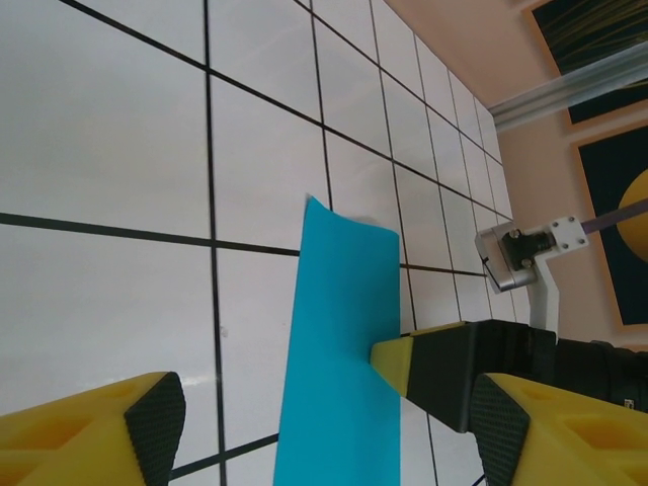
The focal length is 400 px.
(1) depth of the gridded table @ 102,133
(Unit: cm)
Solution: 17.0
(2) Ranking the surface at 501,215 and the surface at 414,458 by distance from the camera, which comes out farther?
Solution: surface at 501,215
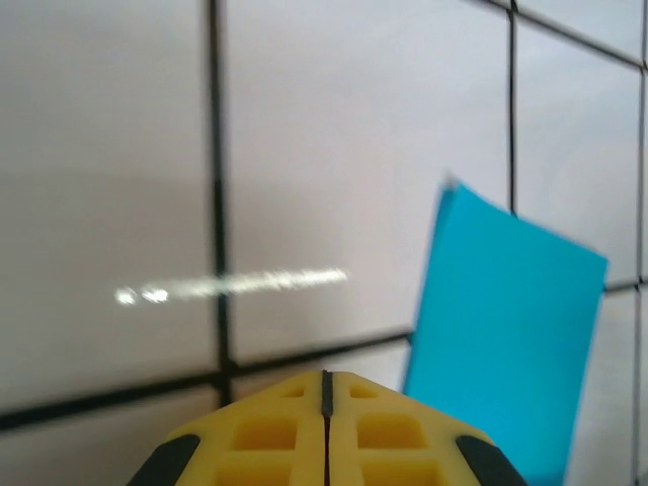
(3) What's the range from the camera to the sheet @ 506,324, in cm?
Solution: 13.4
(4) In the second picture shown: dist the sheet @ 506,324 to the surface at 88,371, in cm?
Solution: 12.2
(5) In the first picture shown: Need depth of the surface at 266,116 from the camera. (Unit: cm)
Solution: 25.2
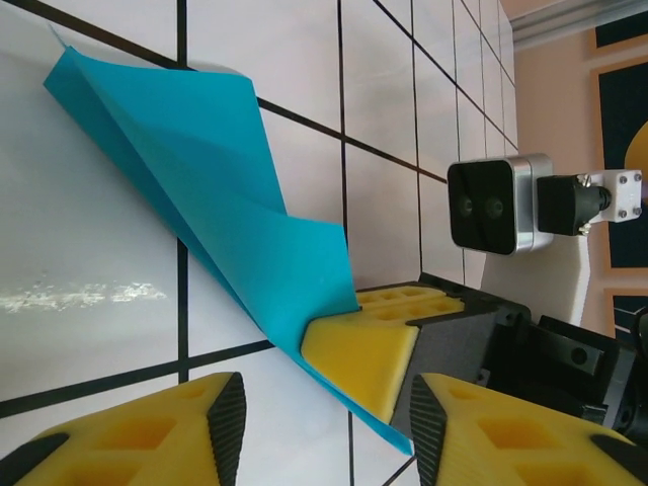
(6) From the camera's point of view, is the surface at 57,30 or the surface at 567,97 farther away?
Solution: surface at 567,97
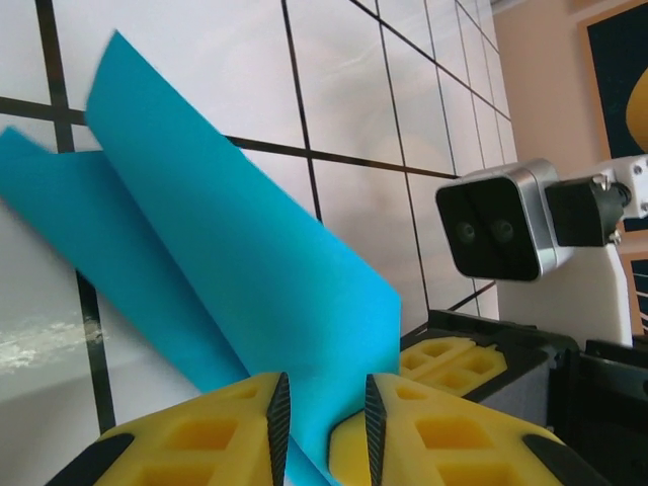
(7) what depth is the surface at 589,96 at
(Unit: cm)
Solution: 57.9
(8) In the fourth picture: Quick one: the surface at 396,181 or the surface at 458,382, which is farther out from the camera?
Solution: surface at 396,181
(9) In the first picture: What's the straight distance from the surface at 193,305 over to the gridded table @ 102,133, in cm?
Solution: 8.5
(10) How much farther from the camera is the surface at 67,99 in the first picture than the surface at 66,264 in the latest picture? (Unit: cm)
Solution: 6.6
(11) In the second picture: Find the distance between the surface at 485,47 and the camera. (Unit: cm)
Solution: 12.4
